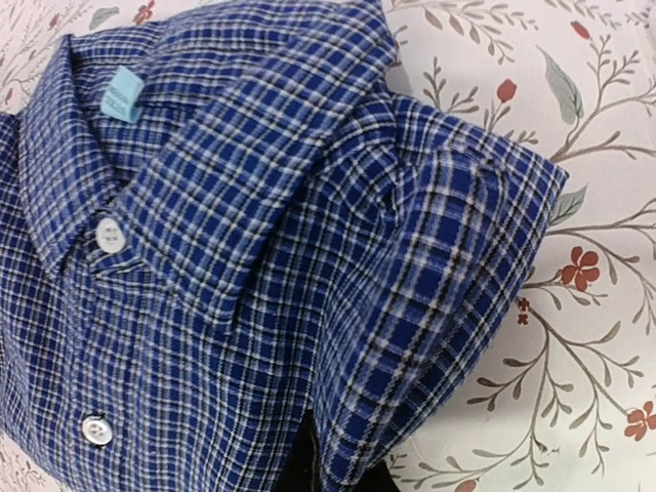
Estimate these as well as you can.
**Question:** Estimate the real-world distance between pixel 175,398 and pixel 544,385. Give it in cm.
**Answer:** 12.7 centimeters

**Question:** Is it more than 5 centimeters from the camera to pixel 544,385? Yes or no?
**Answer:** yes

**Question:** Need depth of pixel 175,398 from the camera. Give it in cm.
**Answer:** 9.8 centimeters

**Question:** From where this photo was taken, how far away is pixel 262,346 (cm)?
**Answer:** 9.3 centimeters

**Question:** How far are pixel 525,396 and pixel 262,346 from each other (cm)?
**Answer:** 9.3 centimeters

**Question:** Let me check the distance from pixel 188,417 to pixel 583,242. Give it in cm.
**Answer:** 14.6 centimeters

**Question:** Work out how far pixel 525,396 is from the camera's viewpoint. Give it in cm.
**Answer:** 10.3 centimeters

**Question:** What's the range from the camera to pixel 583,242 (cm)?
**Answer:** 10.0 centimeters

